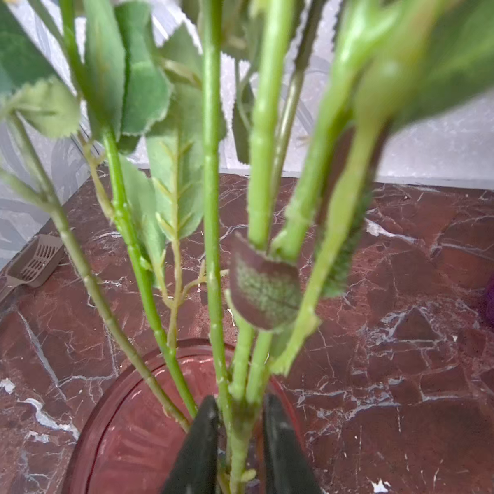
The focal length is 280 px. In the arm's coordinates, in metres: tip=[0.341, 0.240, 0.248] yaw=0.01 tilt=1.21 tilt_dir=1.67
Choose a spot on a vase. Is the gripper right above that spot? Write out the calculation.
Vase: at (116, 397)
Where the gripper would land: (233, 408)
Gap right in the image ≈ -0.063 m
Gap up in the image ≈ 0.014 m
Image right, in the arm's axes = (cos(yaw), sin(yaw)) = (cos(0.01), sin(0.01)) = (1.000, 0.010)
Image up, in the arm's axes = (-sin(yaw), cos(yaw)) = (-0.010, 1.000)
Move = gap right × image right + gap up × image up = -0.063 × (1.000, 0.010) + 0.014 × (-0.010, 1.000) = (-0.063, 0.013) m
Target = tip + move = (0.341, 0.240) + (-0.063, 0.013) = (0.278, 0.253) m
Length of the move = √((-0.063)² + 0.013²) = 0.064 m
Lined up (within 0.02 m)? 0.064 ≥ 0.02, so no
